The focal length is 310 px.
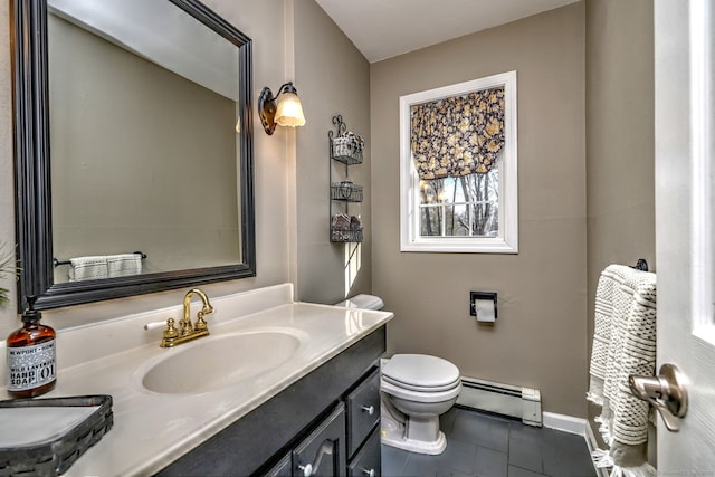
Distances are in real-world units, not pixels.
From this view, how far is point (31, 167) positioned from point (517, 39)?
2452 mm

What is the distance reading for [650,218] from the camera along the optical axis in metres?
0.97

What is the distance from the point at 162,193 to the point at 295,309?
27.8 inches

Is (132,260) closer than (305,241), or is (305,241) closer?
(132,260)

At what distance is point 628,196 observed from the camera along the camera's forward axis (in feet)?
3.78

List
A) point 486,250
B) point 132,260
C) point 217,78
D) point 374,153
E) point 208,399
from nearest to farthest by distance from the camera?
point 208,399, point 132,260, point 217,78, point 486,250, point 374,153

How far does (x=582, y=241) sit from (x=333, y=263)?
149cm

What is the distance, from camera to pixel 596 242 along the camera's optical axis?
63.7 inches

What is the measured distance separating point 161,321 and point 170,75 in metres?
0.85

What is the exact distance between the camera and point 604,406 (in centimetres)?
88

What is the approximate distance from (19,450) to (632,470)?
1177 millimetres

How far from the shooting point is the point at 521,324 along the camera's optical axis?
197 cm

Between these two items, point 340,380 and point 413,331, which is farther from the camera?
point 413,331

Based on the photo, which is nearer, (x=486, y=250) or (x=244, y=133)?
(x=244, y=133)

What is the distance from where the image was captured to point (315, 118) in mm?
1732

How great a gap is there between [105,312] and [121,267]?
13cm

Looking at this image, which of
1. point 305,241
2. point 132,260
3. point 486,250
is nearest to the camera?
point 132,260

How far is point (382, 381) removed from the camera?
5.73ft

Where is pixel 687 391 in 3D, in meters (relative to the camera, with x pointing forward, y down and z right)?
(0.44, 0.22, 0.48)

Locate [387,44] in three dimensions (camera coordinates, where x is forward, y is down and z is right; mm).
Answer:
(2188, -1389, 212)

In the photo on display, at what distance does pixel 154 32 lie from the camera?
1.03 metres

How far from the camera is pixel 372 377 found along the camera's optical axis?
1.17 m

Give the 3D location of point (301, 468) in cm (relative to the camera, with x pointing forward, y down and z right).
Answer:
(78, 58, -14)
